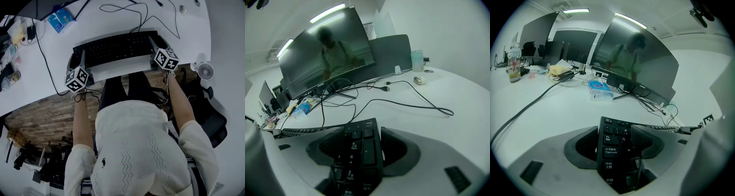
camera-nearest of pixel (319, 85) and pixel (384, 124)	Pixel (384, 124).
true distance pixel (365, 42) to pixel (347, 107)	11.9 in.
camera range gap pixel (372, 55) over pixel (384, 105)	2.5 in.
